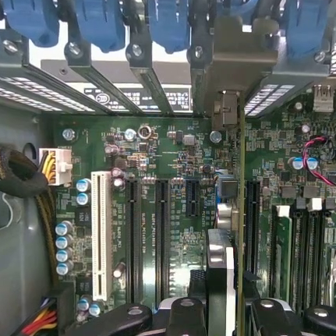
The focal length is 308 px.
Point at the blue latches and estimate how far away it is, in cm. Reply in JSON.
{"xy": [99, 19], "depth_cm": 8.6}
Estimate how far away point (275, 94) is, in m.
0.136
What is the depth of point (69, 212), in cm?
21.1
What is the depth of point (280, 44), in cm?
10.0
